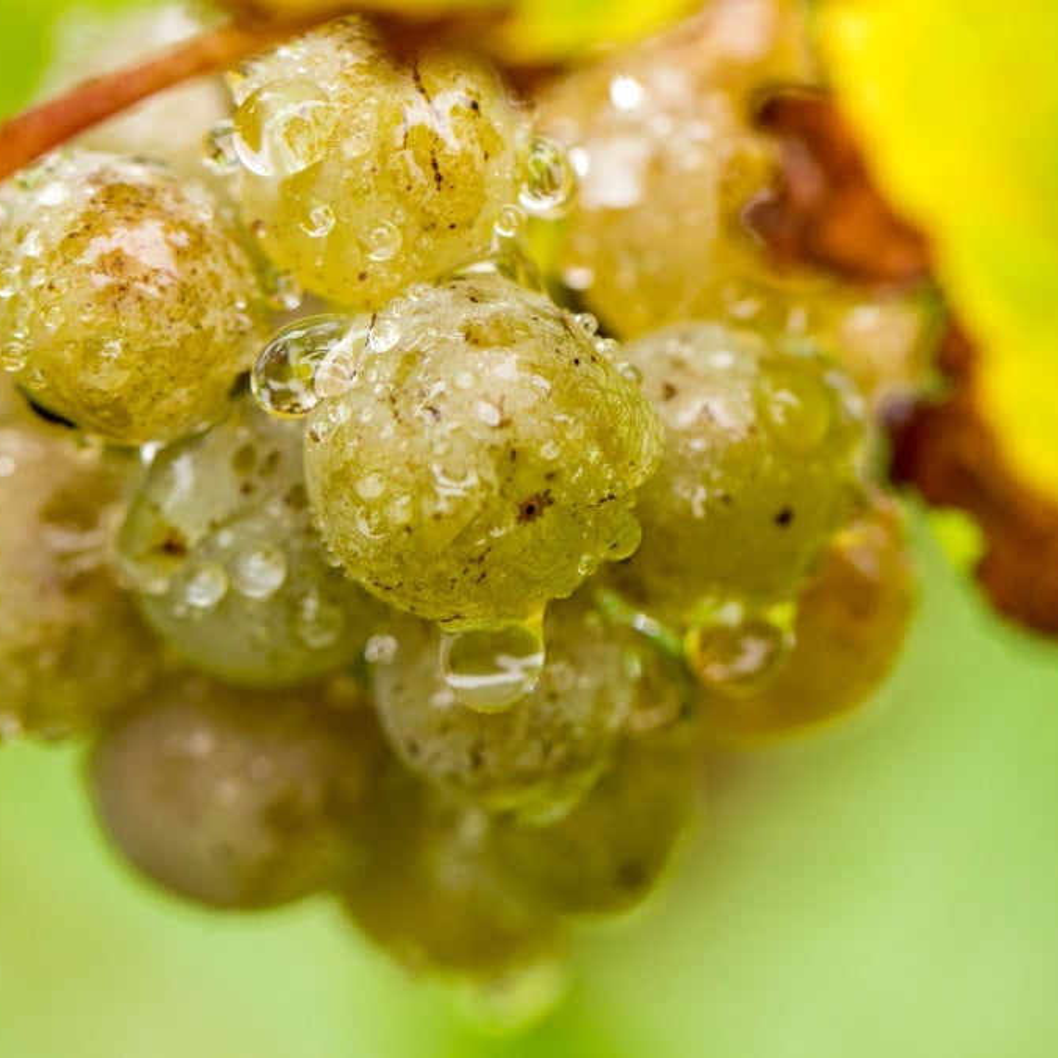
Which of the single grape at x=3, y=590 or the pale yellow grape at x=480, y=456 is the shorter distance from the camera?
The pale yellow grape.
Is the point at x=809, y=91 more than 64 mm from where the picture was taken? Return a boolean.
True
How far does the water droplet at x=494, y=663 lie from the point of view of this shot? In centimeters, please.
~8.7 cm.
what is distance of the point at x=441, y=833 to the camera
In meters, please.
~0.107 m.
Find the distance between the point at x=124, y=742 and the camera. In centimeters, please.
~10.6 cm.
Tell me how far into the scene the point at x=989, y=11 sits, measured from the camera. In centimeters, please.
~10.4 cm.
